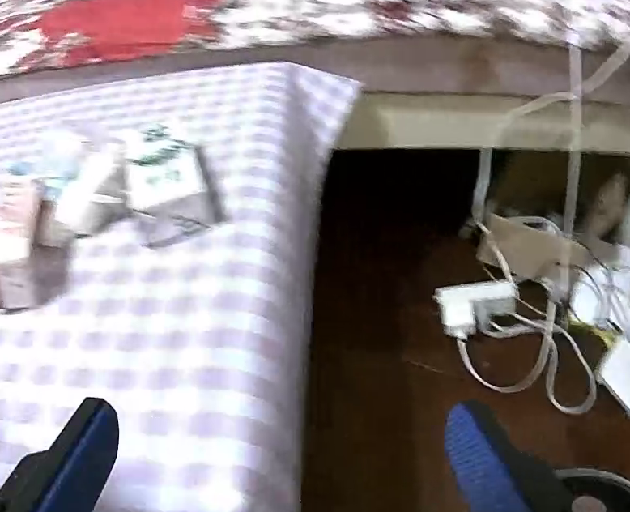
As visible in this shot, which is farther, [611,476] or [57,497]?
[611,476]

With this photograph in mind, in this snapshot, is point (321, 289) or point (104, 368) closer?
point (104, 368)

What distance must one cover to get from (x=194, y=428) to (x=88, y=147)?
279mm

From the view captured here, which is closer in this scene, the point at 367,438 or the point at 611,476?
the point at 611,476

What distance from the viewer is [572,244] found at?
813mm

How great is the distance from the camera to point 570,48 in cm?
59.6

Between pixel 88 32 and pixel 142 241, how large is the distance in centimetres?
44.8

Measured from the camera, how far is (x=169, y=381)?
0.272m

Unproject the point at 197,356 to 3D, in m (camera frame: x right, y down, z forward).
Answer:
(-0.069, 0.060, 0.284)

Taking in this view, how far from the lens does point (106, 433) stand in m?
0.102

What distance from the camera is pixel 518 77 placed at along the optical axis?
2.145 feet

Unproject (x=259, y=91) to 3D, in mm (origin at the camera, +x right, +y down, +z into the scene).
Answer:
(-61, -187, 540)

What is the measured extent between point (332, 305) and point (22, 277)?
2.056 ft

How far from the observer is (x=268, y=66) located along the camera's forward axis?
0.591 m

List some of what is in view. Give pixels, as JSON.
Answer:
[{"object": "round bin", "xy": [612, 495]}]

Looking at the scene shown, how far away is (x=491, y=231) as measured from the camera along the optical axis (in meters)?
0.871

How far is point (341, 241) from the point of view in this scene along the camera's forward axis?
3.270ft

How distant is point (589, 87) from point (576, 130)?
0.303ft
